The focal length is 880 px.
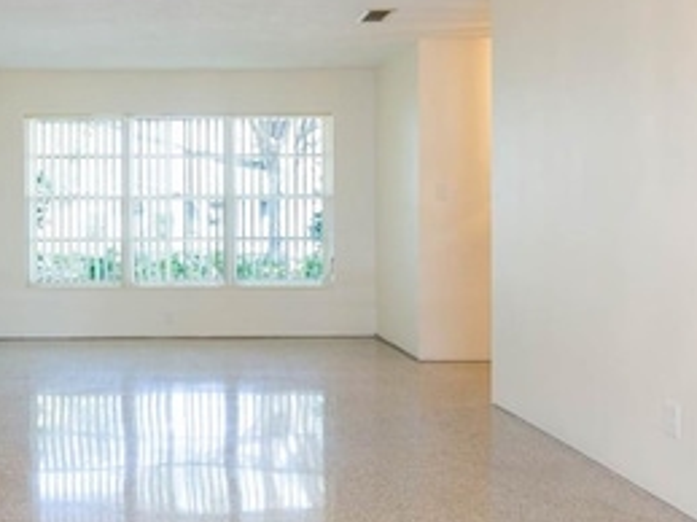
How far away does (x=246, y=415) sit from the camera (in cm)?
508

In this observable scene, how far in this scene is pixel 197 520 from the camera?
3.29m

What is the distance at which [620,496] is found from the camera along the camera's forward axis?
3.82m

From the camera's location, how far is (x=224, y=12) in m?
5.76

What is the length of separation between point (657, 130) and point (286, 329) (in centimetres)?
509

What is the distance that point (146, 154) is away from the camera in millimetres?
8132

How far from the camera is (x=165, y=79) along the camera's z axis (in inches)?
315

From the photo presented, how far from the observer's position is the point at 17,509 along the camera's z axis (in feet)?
10.9

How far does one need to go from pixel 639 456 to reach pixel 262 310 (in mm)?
4831

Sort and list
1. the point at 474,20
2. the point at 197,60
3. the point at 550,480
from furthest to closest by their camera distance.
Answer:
the point at 197,60 > the point at 474,20 > the point at 550,480

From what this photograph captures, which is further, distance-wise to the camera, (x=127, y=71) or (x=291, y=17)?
(x=127, y=71)

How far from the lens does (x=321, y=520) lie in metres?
3.37

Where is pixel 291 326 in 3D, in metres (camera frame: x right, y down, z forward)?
(-0.56, 0.61, 8.34)

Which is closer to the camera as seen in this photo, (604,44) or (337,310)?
(604,44)

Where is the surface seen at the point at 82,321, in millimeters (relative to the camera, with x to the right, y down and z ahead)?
(-2509, 572, 8027)

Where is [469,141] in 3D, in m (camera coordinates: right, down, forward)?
(0.89, -0.93, 7.01)

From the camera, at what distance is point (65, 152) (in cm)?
799

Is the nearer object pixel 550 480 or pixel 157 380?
pixel 550 480

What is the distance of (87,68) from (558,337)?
5.04 m

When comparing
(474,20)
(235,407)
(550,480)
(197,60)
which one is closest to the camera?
(550,480)

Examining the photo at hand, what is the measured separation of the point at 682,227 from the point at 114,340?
18.5ft

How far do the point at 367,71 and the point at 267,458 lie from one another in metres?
4.94

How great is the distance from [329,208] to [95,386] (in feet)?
10.7
